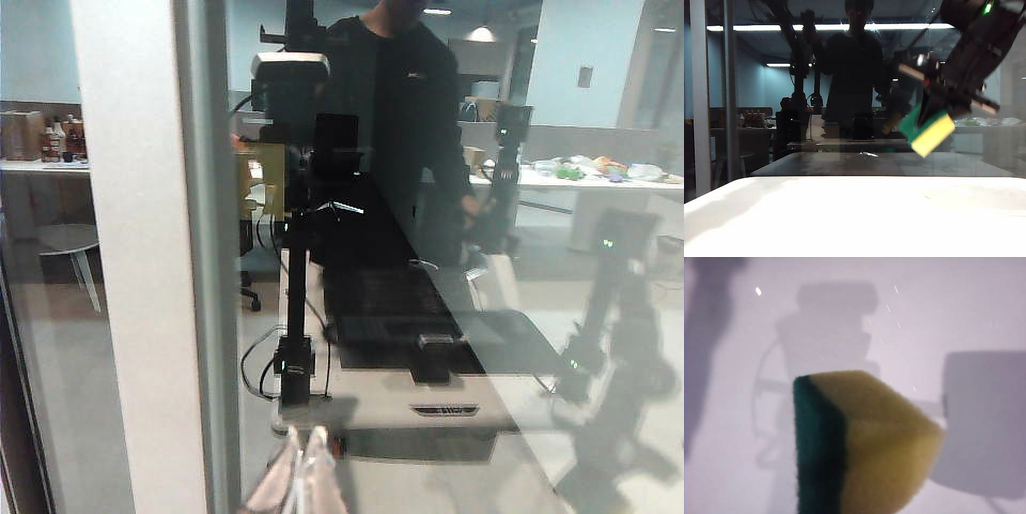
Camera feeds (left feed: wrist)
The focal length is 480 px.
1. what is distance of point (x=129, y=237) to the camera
It's about 19.5 centimeters away.
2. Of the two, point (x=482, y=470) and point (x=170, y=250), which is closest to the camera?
Point (x=170, y=250) is nearer the lens.
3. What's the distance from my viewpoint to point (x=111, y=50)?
Roughly 17.2 centimeters from the viewpoint.
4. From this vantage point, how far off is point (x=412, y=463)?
Its depth is about 91.6 centimeters.
